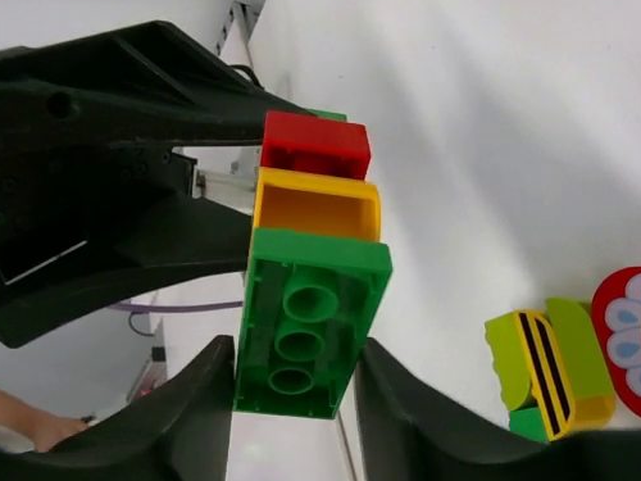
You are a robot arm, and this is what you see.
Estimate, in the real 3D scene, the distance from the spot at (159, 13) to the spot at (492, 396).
70.0 cm
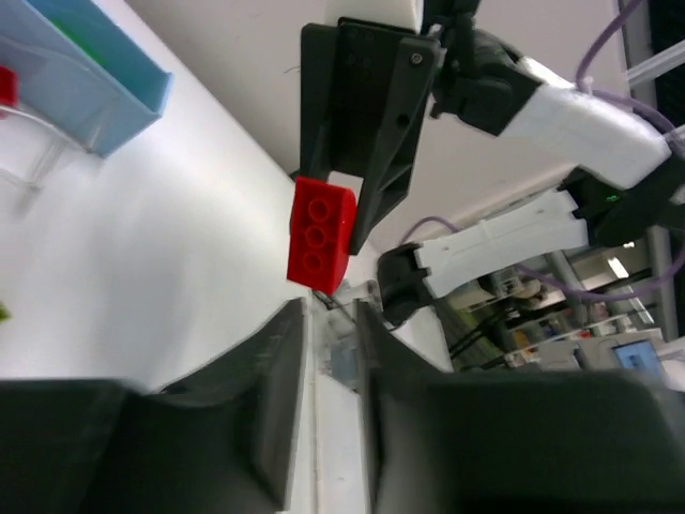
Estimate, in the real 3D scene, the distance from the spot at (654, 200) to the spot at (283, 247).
44.8 cm
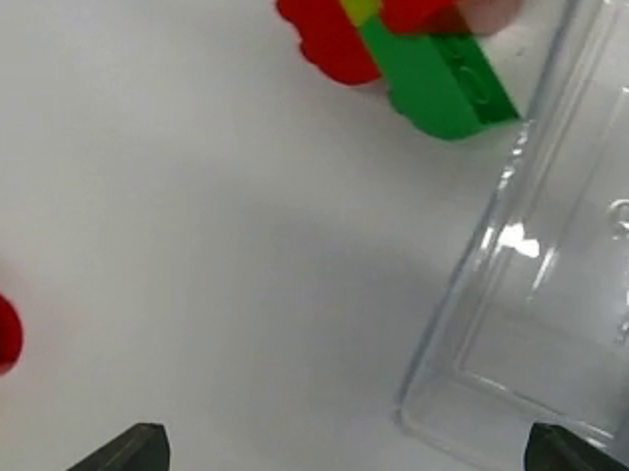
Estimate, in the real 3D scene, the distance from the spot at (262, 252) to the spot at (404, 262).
5.3 cm
